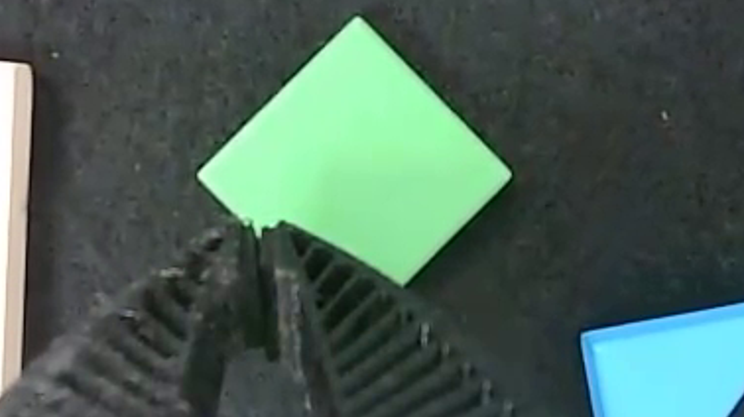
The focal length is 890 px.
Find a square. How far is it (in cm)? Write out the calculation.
Pixel: (355, 148)
Edges: (275, 94), (435, 254)
Span in pixels = √((435 − 275)² + (254 − 94)²) = 226 px
Actual span ≈ 3.5 cm
Depth = focal length × actual span / span in pixels = 890 × 3.5 / 226 = 13.8 cm
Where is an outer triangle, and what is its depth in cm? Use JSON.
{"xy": [689, 380], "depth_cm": 14.2}
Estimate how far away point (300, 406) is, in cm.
14.9
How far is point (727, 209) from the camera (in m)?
0.149
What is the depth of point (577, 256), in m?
0.149
